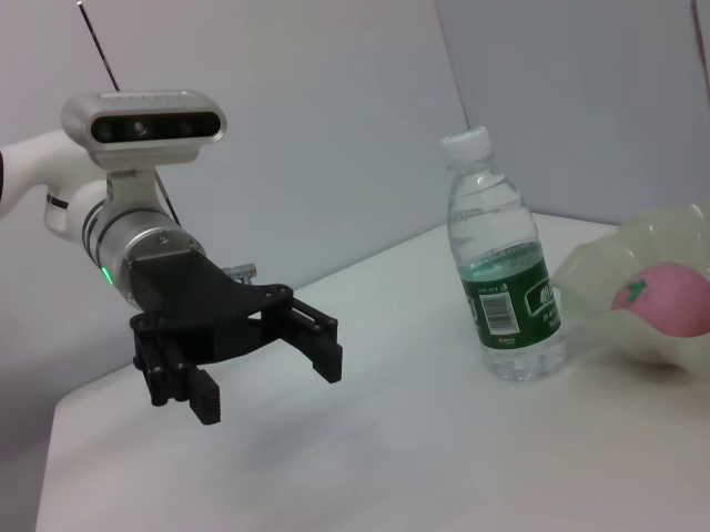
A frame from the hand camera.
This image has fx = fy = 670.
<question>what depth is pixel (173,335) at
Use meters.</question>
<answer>about 0.339 m</answer>
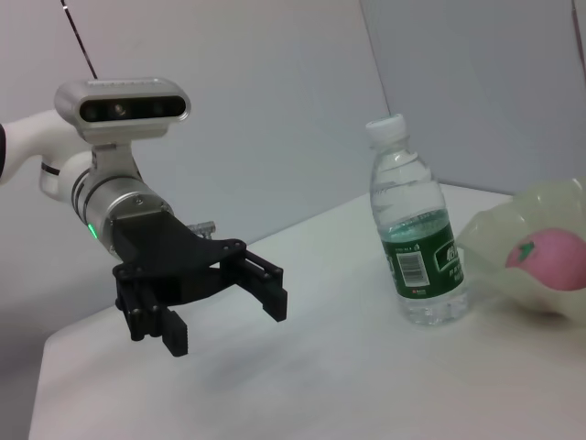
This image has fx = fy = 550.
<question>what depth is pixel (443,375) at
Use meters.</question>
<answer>about 0.410 m</answer>
